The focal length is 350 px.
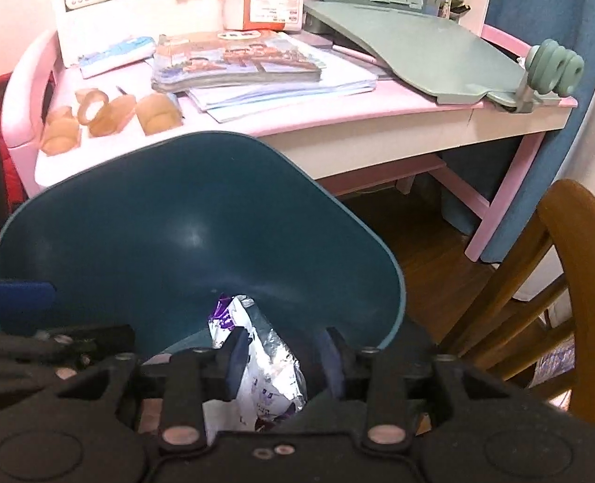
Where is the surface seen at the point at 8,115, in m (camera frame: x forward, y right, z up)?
(0.223, -0.265, 0.120)

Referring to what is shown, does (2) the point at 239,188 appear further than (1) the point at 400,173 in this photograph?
No

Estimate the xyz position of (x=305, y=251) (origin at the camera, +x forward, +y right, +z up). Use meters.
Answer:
(0.280, 0.006, -0.008)

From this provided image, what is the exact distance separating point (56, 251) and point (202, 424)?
0.774ft

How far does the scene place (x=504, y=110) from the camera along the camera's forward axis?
45.8 centimetres

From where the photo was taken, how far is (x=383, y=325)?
0.19 metres

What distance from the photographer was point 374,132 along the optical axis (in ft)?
1.25

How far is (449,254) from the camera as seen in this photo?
1200 mm

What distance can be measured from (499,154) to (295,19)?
80.6cm

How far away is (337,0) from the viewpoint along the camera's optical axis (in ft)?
1.96

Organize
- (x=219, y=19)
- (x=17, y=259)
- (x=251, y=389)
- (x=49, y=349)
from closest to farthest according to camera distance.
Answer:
(x=49, y=349) → (x=17, y=259) → (x=251, y=389) → (x=219, y=19)

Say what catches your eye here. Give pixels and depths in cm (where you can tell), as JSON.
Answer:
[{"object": "green reading stand", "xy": [410, 42], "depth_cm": 48.4}, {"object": "wrapper", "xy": [267, 365], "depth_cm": 32.3}, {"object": "wooden chair", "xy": [593, 291]}, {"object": "tissue pack", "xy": [264, 4], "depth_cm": 46.9}, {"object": "pink desk", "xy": [340, 117], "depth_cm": 32.9}]

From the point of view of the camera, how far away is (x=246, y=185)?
29.2cm

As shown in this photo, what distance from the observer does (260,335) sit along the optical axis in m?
0.35

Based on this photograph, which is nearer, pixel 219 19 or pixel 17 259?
pixel 17 259

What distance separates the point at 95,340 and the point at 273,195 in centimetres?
19.0

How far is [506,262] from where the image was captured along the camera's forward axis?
36.2 cm

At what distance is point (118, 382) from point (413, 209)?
54.41 inches
